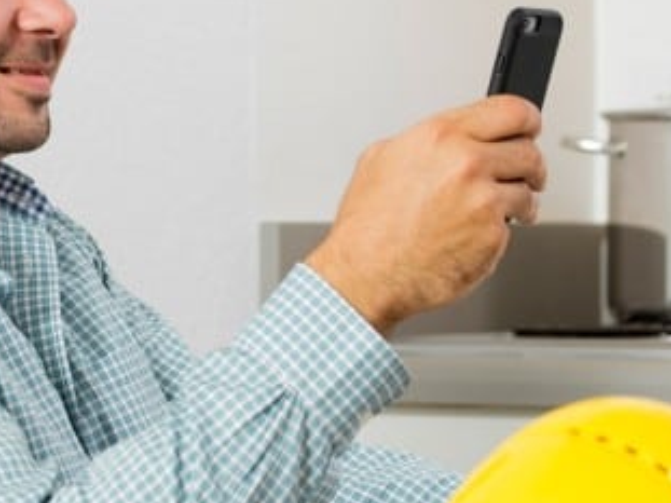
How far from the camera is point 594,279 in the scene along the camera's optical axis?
274 centimetres

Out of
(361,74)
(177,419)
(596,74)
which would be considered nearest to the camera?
(177,419)

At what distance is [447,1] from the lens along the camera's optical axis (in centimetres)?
244

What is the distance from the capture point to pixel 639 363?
1995mm

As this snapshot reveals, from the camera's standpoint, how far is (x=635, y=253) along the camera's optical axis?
2.42 meters

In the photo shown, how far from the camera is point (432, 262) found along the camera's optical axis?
1041 mm

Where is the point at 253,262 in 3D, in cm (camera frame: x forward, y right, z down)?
(216, -8, 1)

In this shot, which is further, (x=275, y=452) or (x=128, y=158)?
(x=128, y=158)

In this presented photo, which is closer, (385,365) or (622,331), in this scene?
(385,365)

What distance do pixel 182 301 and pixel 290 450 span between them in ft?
3.28

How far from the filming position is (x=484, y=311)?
8.28ft

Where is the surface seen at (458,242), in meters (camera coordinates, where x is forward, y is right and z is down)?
(1.04, 0.05, 0.00)

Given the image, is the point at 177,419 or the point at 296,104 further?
the point at 296,104

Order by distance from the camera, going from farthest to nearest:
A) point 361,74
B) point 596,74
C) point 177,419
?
point 596,74 → point 361,74 → point 177,419

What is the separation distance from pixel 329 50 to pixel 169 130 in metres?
0.29

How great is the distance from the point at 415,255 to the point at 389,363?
0.17ft

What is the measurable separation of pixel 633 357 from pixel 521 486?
1353mm

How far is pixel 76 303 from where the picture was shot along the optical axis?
4.76ft

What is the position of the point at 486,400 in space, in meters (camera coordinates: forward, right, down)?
(2.03, 0.13, 0.13)

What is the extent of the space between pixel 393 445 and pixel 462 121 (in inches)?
41.2

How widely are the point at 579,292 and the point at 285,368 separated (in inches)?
66.8

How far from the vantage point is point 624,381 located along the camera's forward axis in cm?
200

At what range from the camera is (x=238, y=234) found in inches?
84.2
